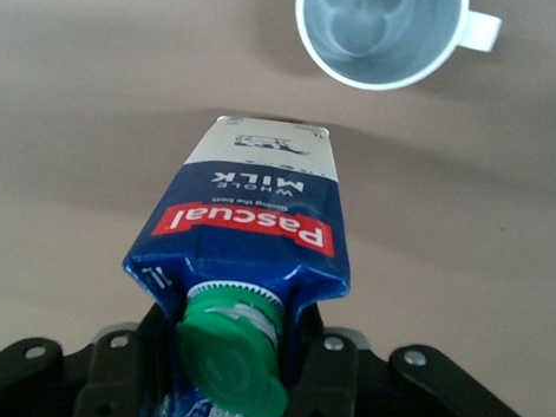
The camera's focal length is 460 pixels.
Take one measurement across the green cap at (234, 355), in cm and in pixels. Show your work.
Real span: about 3.0 cm
Endpoints: (179, 360), (277, 352)
Apparent span = sqrt((277 - 179)^2 + (360 - 352)^2) = 98 px
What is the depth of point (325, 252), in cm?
14.7
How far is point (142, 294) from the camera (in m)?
0.407
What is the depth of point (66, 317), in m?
0.425
